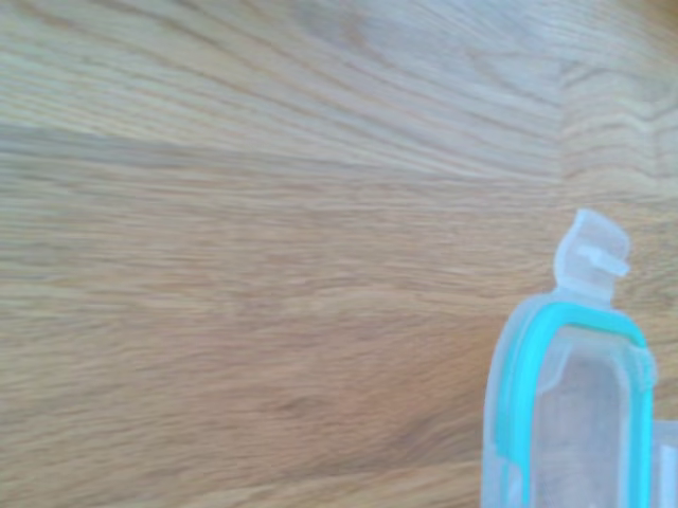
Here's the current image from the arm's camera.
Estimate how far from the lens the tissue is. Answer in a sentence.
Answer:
I can't see the tissue here.
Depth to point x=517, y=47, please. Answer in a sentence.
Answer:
Seen from the camera, point x=517, y=47 lies at a depth of 24.4 centimeters.
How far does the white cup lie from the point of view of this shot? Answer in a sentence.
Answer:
I'd need a view that shows the white cup, and this one doesn't.
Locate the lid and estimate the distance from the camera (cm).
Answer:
x=572, y=402, 23.6 centimeters
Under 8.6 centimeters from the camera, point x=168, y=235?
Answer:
no
